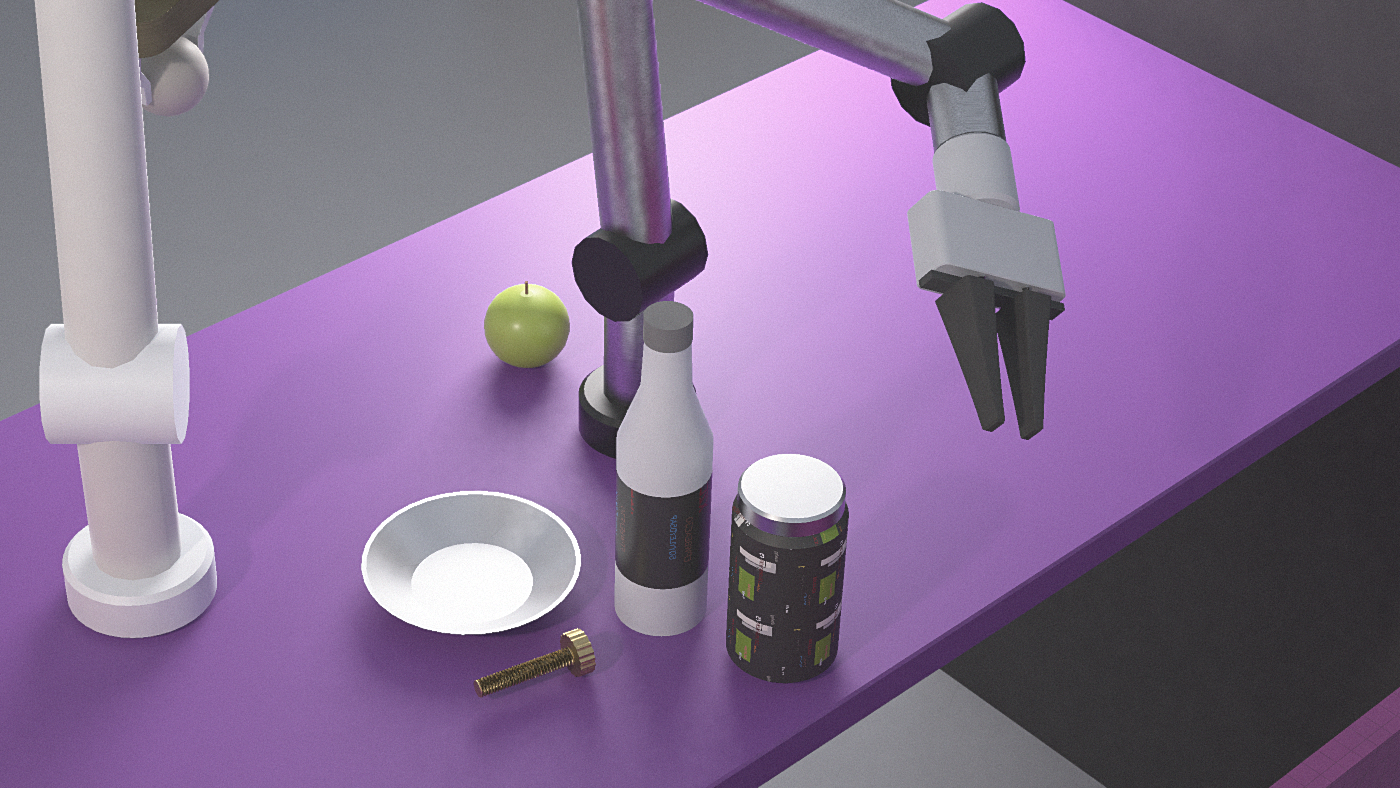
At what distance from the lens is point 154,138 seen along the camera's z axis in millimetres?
3770

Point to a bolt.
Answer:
[568,657]

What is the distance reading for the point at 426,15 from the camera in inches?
160.34

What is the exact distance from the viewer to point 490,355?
1946 millimetres

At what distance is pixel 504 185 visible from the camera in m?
3.700

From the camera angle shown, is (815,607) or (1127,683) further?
(1127,683)

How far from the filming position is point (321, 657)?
1.685 meters

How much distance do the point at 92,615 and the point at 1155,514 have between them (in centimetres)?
71.9

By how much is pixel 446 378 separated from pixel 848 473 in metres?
0.302

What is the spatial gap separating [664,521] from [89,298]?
0.372 m

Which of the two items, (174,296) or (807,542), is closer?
(807,542)

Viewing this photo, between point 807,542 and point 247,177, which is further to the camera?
point 247,177

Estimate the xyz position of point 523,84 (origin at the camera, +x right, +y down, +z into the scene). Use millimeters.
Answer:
(-259, -454, 3918)

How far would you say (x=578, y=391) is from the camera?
191.4cm

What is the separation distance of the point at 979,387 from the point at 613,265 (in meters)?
0.271

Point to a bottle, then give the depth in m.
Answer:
(663, 485), 1.635 m

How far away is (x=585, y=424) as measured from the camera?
6.077 ft

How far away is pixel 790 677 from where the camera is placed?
166.8cm

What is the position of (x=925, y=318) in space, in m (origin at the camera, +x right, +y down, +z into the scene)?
(0.169, -0.057, 1.999)
